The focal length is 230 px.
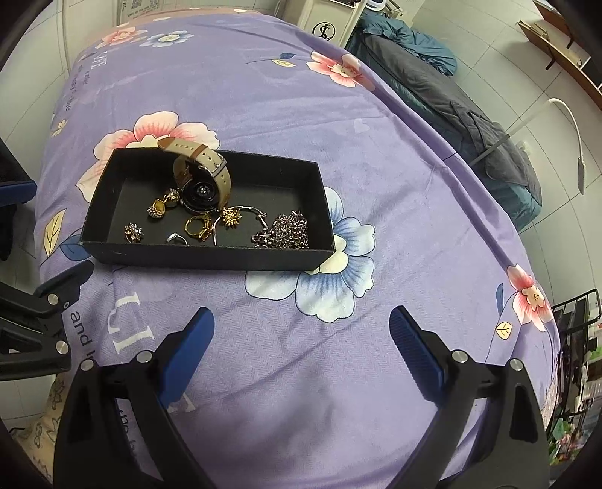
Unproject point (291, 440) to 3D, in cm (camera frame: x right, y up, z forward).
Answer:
(-0.6, -15.1, 12.9)

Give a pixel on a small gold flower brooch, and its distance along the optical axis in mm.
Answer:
(230, 217), 197 mm

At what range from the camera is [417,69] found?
82.8 cm

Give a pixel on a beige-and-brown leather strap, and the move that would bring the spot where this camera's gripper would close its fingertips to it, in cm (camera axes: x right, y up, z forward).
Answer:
[224, 184], offset (-6.1, 8.3, 4.3)

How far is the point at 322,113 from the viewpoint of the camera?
1.037 ft

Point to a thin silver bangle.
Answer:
(248, 211)

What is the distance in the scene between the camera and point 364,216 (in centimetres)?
25.0

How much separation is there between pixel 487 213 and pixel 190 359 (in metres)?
0.479

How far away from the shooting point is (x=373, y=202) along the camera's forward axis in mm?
264

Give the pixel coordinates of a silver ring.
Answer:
[177,238]

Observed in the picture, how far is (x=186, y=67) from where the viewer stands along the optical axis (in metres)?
0.281

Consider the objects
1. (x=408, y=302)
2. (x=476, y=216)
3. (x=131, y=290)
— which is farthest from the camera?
(x=476, y=216)

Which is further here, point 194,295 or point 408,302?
point 408,302

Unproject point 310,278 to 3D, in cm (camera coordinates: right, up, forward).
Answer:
(0.9, -3.0, 19.9)

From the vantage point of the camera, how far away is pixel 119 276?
14.5 cm

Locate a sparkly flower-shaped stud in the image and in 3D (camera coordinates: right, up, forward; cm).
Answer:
(133, 231), at (-13.9, 1.0, 15.5)

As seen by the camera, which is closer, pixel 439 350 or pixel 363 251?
pixel 439 350

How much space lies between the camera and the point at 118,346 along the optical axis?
4.80 inches

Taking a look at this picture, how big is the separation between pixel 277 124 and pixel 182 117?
125 mm

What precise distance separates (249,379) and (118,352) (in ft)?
0.344

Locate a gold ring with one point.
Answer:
[196,226]

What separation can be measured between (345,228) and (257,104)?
0.711ft

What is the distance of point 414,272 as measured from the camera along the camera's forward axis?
234 millimetres
